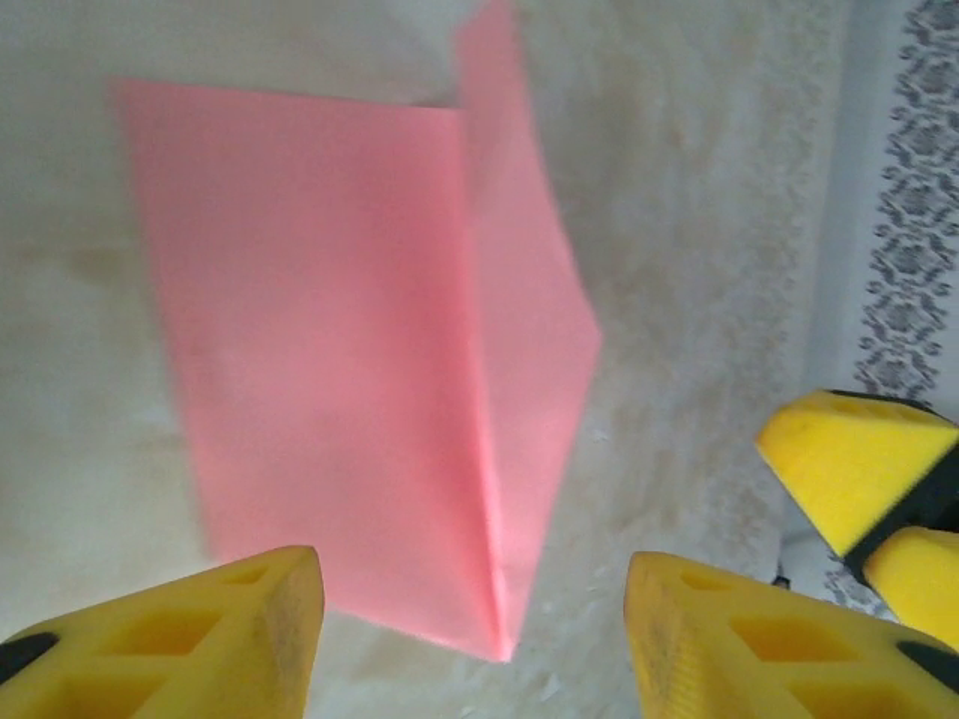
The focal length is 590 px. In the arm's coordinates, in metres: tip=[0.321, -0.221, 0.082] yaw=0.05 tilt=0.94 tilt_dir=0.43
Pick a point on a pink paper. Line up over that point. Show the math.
Pink paper: pixel (381, 328)
Spot straight below the gripper: (241, 484)
Gap right in the image: about 0.043 m
Gap up in the image: about 0.033 m
Image right, in the arm's axes = (cos(yaw), sin(yaw)) = (cos(0.05), sin(0.05)) = (0.999, 0.050)
Image up, in the arm's axes = (-sin(yaw), cos(yaw)) = (-0.050, 0.999)
Move = gap right * image right + gap up * image up = 0.043 * (0.999, 0.050) + 0.033 * (-0.050, 0.999) = (0.041, 0.035) m
Goal = tip + move = (0.321, -0.221) + (0.041, 0.035) = (0.362, -0.186) m
Distance to move = sqrt(0.041^2 + 0.035^2) = 0.054 m
Already lined up (within 0.02 m)? 0.054 >= 0.02, so no
